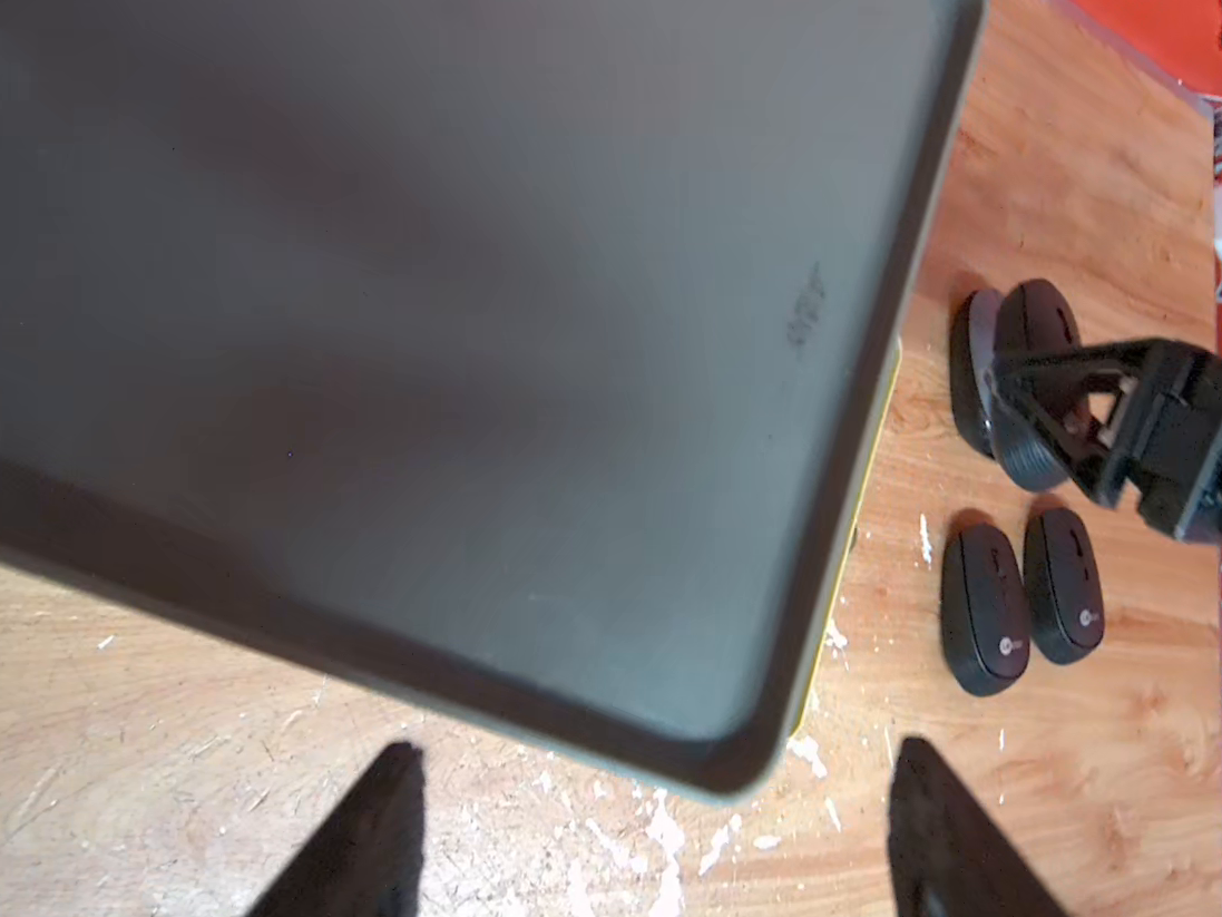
**gripper aperture needed for the black mouse at 981,583 (metres)? Just the number.**
0.056

